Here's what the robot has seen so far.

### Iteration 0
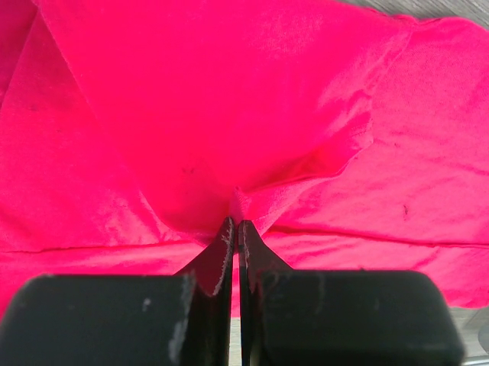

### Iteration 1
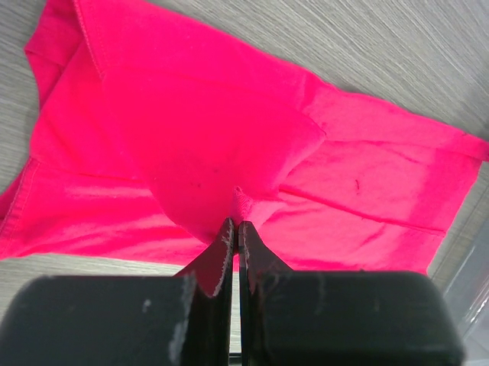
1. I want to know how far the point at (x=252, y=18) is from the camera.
269 millimetres.
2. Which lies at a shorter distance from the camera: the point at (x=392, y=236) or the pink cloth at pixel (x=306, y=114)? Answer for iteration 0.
The pink cloth at pixel (x=306, y=114).
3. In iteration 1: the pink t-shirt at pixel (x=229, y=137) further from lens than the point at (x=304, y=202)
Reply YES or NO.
NO.
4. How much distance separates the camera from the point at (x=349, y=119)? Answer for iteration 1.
351 millimetres.
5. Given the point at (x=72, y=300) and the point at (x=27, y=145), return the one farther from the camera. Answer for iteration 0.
The point at (x=27, y=145).
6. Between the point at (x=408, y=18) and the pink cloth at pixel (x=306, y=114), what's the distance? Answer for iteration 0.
99 millimetres.
